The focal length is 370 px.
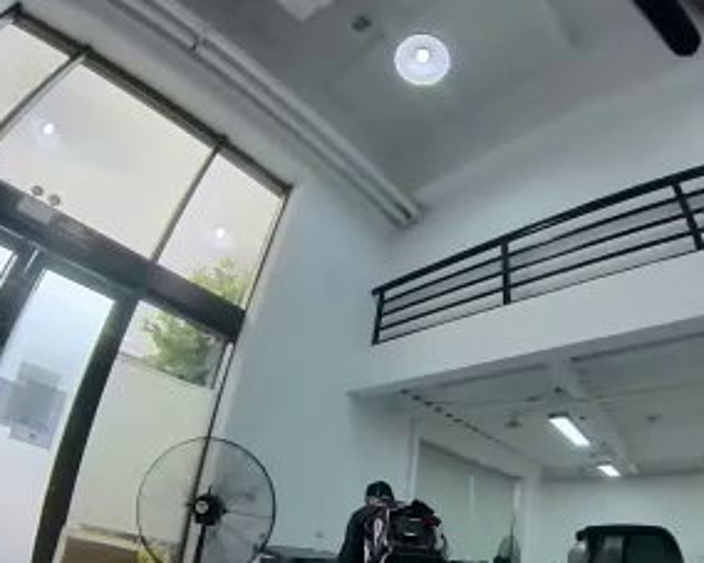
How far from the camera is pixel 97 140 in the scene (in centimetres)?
306.3

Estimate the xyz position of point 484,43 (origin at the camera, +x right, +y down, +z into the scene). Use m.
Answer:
(1.441, -2.834, 4.026)

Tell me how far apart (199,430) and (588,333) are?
3007 mm

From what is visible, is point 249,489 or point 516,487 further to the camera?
point 516,487

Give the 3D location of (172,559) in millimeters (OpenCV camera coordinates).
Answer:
(-1382, 1925, 2101)

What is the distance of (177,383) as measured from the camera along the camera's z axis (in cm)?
281.7

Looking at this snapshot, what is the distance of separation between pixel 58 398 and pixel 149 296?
104.0 centimetres

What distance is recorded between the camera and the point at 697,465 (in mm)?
4024

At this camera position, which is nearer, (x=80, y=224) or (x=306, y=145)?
(x=80, y=224)

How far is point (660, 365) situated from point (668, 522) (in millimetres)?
4263

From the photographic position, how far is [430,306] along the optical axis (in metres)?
3.650

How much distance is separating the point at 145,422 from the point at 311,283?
1984mm

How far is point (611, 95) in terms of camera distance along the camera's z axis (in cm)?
318.9

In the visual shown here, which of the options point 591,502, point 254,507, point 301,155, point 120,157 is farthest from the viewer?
point 591,502

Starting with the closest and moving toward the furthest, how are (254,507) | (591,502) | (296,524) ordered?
(254,507) → (296,524) → (591,502)

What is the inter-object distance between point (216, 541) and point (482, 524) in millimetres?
4602

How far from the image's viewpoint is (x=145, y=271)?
289.9 centimetres

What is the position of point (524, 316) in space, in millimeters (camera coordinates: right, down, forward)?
(1274, 221, 2595)

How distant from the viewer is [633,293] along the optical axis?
6.756 ft

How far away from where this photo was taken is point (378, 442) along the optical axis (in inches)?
140.97

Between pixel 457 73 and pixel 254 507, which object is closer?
pixel 254 507

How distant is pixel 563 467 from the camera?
5681mm

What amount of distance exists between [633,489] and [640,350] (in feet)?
14.759
